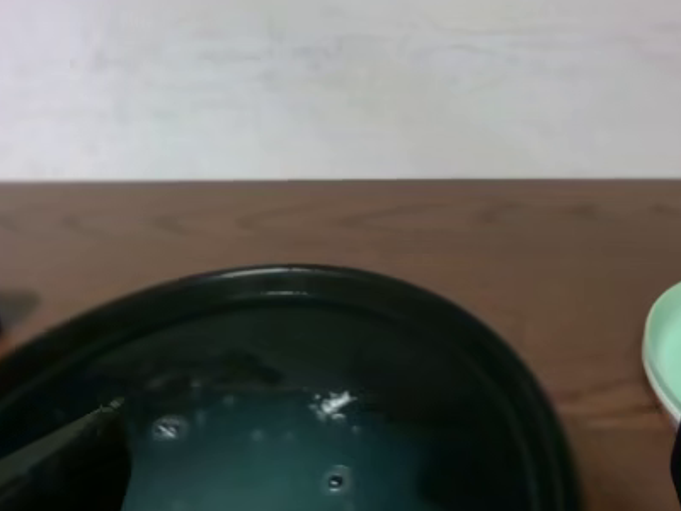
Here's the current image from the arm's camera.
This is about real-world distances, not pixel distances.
A straight line from pixel (x=349, y=220) to pixel (x=462, y=445) would be 29 centimeters long.
The camera is separated from pixel (x=349, y=269) by 42 centimeters.
Of the pair pixel (x=55, y=150) and pixel (x=349, y=220), the one farther out is pixel (x=55, y=150).
Comparing pixel (x=247, y=94) and pixel (x=509, y=350), the smaller distance from the camera belongs to pixel (x=509, y=350).
